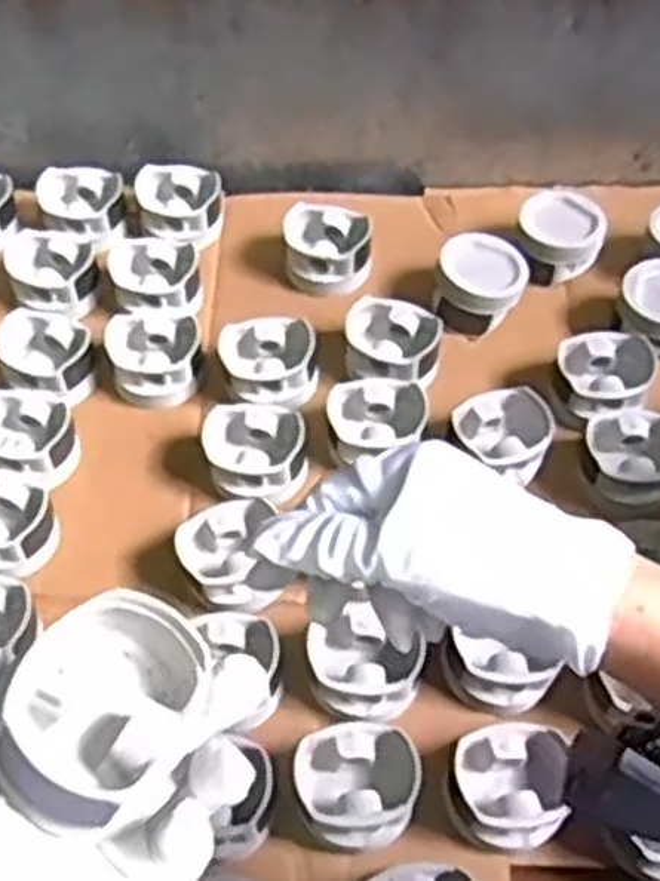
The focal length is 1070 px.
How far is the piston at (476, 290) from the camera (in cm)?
91.8
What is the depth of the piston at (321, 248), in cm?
95.3
